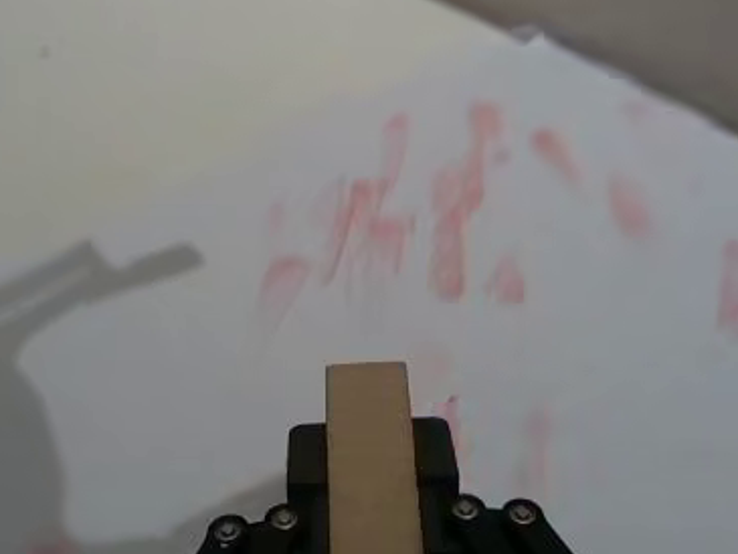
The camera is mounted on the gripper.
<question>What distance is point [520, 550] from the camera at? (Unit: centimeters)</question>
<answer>I'd estimate 14.3cm.</answer>
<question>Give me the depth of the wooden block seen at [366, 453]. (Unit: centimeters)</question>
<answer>Depth: 15.6cm.</answer>
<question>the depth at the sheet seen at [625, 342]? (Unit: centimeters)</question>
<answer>About 24.6cm from the camera.</answer>
